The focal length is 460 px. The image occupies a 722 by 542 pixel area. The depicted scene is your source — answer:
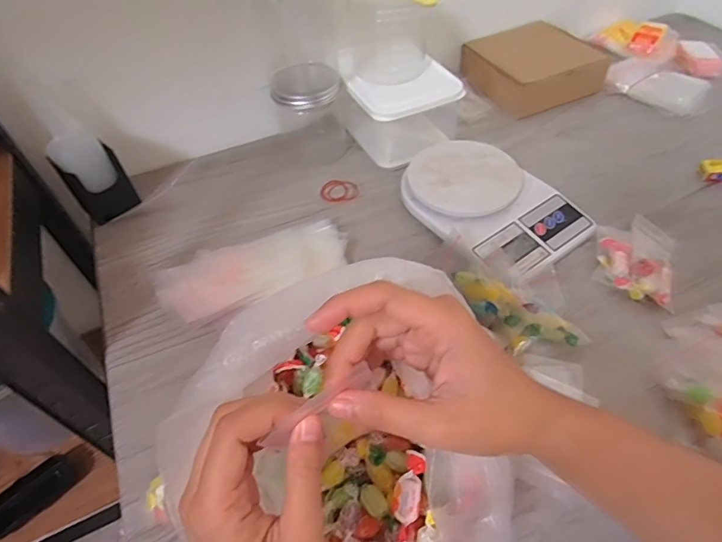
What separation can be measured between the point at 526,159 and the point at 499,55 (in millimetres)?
194

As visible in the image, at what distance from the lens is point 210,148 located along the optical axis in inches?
26.71

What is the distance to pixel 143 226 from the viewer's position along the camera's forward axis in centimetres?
58.4

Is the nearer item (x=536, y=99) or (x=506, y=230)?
(x=506, y=230)

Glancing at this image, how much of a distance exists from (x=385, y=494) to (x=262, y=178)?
1.493 feet

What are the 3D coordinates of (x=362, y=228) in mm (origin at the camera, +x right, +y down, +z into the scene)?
(2, -50, 547)

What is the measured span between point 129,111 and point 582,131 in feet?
2.03

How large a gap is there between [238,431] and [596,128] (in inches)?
25.85

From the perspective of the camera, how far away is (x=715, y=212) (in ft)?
1.74

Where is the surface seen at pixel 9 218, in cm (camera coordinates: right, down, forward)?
(-33.6, -5.1, 45.3)

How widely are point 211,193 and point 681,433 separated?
58.2 centimetres

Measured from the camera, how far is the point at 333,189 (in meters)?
0.60

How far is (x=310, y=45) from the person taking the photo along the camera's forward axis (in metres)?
0.59

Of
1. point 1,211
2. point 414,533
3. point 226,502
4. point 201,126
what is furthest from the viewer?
point 201,126

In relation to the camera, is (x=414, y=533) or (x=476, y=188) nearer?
(x=414, y=533)

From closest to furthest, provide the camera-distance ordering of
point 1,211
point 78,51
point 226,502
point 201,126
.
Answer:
point 226,502 → point 1,211 → point 78,51 → point 201,126

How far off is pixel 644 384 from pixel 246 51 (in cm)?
58.7

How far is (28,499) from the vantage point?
2.073ft

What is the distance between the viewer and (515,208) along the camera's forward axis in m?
0.53

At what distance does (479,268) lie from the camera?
17.71 inches

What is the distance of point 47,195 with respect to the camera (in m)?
0.63

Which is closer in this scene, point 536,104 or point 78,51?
point 78,51

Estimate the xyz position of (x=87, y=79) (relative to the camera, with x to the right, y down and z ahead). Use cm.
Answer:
(-32.9, -23.1, 56.8)
